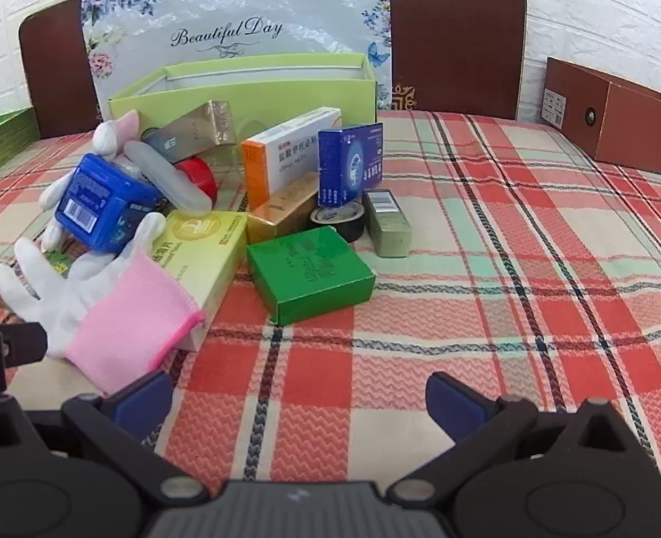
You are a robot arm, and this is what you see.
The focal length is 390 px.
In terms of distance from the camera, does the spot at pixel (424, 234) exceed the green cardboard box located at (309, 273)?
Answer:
Yep
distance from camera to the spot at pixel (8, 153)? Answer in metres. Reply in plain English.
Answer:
The spot at pixel (8, 153) sits 0.501 metres from the camera.
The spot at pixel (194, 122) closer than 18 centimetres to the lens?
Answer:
Nope
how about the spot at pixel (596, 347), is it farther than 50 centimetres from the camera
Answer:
Nope
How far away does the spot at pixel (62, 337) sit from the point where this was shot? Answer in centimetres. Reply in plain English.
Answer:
In camera coordinates, the spot at pixel (62, 337) has a depth of 18.3 centimetres.
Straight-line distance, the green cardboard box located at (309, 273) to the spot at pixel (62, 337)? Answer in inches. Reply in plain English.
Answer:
The estimated distance from the spot at pixel (62, 337) to the green cardboard box located at (309, 273) is 5.9 inches.
